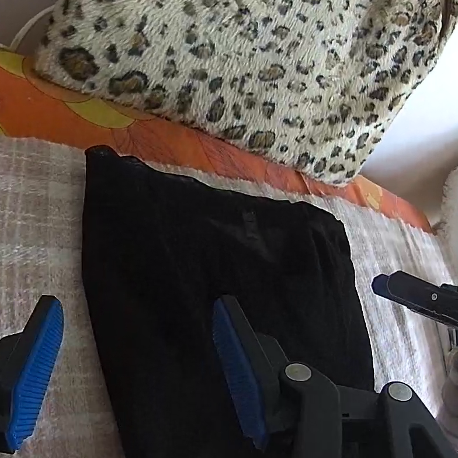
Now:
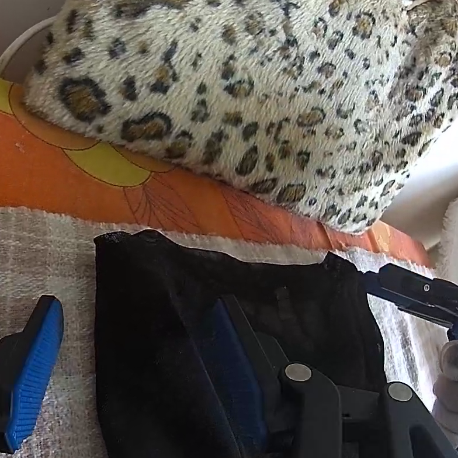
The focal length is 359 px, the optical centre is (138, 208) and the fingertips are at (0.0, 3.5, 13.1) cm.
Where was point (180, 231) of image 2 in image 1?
[157, 161]
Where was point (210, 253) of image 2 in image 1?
[181, 177]
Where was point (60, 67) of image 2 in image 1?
[59, 40]
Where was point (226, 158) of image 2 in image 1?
[196, 107]
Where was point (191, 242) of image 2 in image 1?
[166, 169]
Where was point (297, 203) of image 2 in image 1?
[269, 148]
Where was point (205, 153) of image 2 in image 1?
[178, 103]
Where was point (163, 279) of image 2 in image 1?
[143, 197]
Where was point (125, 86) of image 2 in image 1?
[108, 52]
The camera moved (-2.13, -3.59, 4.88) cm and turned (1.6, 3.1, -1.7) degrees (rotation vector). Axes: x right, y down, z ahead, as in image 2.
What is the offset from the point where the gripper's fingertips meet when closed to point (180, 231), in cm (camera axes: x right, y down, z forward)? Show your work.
In image 1: (157, 161)
Lens distortion: small
Without the rotation = (157, 161) rotated by (-1.6, -3.1, 1.7) degrees = (139, 172)
Disparity in y = 172 - 231 = -59 px
Pixels from centre = 172 - 208 = -36 px
Depth = (focal length * move down - pixels from centre * move ahead) / disparity = (359 * (-3.59) - (-36) * 4.88) / (-59) = (-1288.81 - (-175.68)) / (-59) = -1113.13 / (-59) = 18.9 cm
Right of the camera = (x - centre x) * depth / focal length = (180 - 138) * 18.9 / 359 = 2.2 cm
Down from the camera = (y - centre y) * depth / focal length = (231 - 208) * 18.9 / 359 = 1.2 cm
From the fingertips = (right, down, depth) - fingertips = (2.2, 1.2, 18.9) - (0.0, 3.5, 13.1) = (2.2, -2.3, 5.8) cm
Between the fingers? no
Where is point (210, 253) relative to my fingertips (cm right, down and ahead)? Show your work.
In image 1: (181, 177)
Lens distortion: small
Without the rotation = (181, 177) rotated by (-1.6, -3.1, 1.7) degrees = (162, 188)
Disparity in y = 188 - 253 = -65 px
Pixels from centre = 188 - 208 = -20 px
Depth = (focal length * move down - pixels from centre * move ahead) / disparity = (359 * (-3.59) - (-20) * 4.88) / (-65) = (-1288.81 - (-97.6)) / (-65) = -1191.21 / (-65) = 18.3 cm
Right of the camera = (x - centre x) * depth / focal length = (210 - 138) * 18.3 / 359 = 3.7 cm
Down from the camera = (y - centre y) * depth / focal length = (253 - 208) * 18.3 / 359 = 2.3 cm
From the fingertips = (right, down, depth) - fingertips = (3.7, 2.3, 18.3) - (0.0, 3.5, 13.1) = (3.7, -1.2, 5.2) cm
Between the fingers? no
